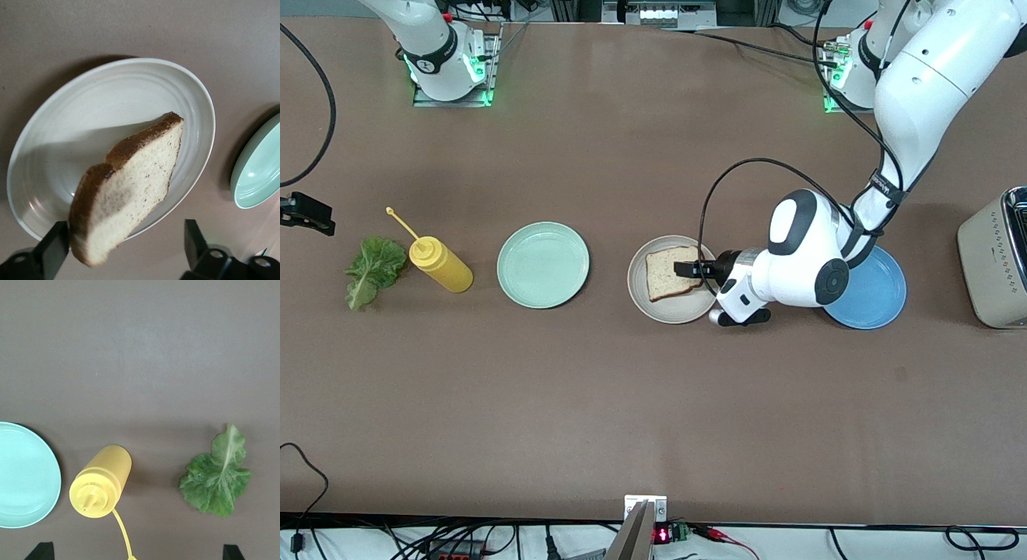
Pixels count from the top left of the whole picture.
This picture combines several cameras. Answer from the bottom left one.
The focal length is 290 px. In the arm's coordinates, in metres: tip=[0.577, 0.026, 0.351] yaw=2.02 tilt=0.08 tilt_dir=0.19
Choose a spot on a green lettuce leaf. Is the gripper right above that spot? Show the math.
Green lettuce leaf: at (218, 477)
Going straight down, the gripper lands at: (156, 441)
Gap right in the picture ≈ 0.109 m
Gap up in the picture ≈ -0.061 m
Picture right, in the arm's axes = (cos(yaw), sin(yaw)) = (cos(2.02), sin(2.02)) = (-0.434, 0.901)
Picture up, in the arm's axes = (-sin(yaw), cos(yaw)) = (-0.901, -0.434)
Move = gap right · picture right + gap up · picture up = 0.109 · (-0.434, 0.901) + (-0.061) · (-0.901, -0.434) = (0.008, 0.125) m
New position = tip + move = (0.577, 0.026) + (0.008, 0.125) = (0.585, 0.151) m
Length of the move = √(0.008² + 0.125²) = 0.125 m
Lined up (within 0.02 m)? 0.125 ≥ 0.02, so no
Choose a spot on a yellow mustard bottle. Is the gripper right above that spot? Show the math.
Yellow mustard bottle: at (101, 482)
Going straight down, the gripper lands at: (156, 441)
Gap right in the picture ≈ -0.066 m
Gap up in the picture ≈ -0.022 m
Picture right, in the arm's axes = (cos(yaw), sin(yaw)) = (cos(2.02), sin(2.02)) = (-0.434, 0.901)
Picture up, in the arm's axes = (-sin(yaw), cos(yaw)) = (-0.901, -0.434)
Move = gap right · picture right + gap up · picture up = -0.066 · (-0.434, 0.901) + (-0.022) · (-0.901, -0.434) = (0.048, -0.050) m
New position = tip + move = (0.577, 0.026) + (0.048, -0.050) = (0.625, -0.024) m
Length of the move = √(0.048² + (-0.050)²) = 0.069 m
Lined up (within 0.02 m)? 0.069 ≥ 0.02, so no
